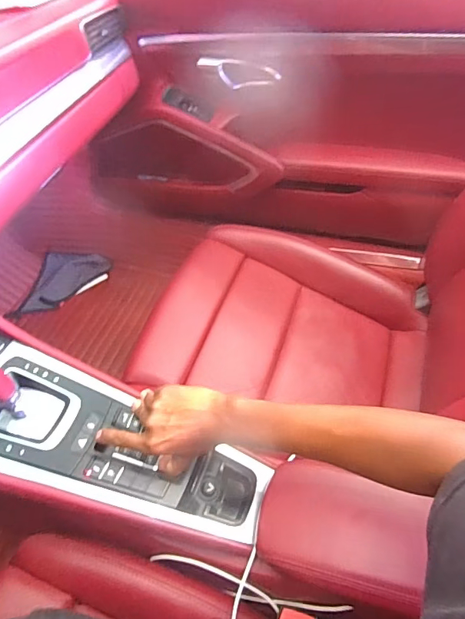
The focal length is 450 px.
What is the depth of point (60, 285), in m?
1.146
